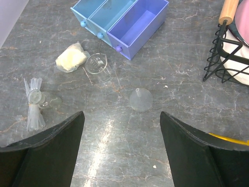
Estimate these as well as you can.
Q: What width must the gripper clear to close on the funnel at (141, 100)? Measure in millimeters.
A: 62 mm
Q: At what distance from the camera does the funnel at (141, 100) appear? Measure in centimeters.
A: 41.1 cm
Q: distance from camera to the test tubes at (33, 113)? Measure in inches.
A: 16.5 in
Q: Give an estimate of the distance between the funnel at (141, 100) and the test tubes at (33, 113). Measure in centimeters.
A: 30.1 cm
